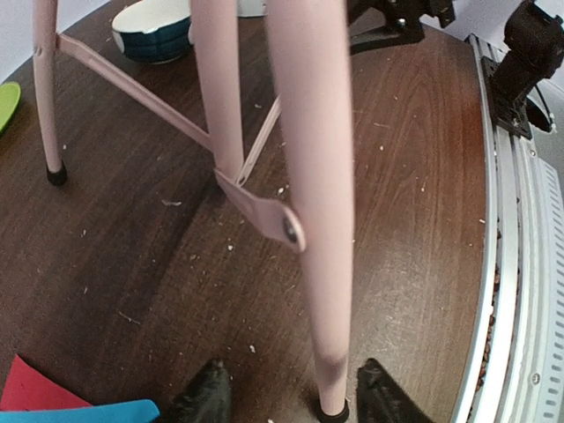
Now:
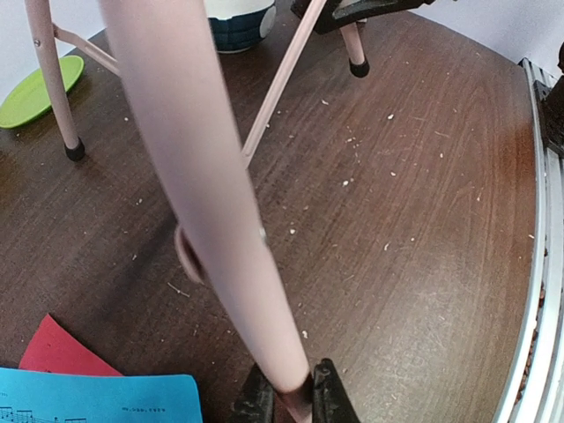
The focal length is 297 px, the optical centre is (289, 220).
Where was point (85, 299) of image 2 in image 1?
[47, 336]
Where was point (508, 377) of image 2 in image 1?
[466, 366]
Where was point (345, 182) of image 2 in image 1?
[281, 190]
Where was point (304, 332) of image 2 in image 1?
[251, 347]
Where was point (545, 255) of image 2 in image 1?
[499, 237]
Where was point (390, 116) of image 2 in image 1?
hidden
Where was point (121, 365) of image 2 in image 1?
[89, 396]
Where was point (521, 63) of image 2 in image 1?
[467, 40]
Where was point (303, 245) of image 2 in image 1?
[242, 260]
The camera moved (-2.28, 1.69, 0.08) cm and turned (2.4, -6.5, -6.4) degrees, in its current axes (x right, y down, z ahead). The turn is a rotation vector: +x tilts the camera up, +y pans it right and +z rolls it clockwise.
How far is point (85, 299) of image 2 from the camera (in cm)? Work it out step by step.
Same point in image 1: (47, 336)
Lens distortion: too large to triangulate
Depth by eye ≈ 17.7 cm
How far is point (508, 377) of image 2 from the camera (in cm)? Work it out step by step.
Same point in image 1: (466, 366)
Lens distortion: too large to triangulate
Depth by eye ≈ 15.8 cm
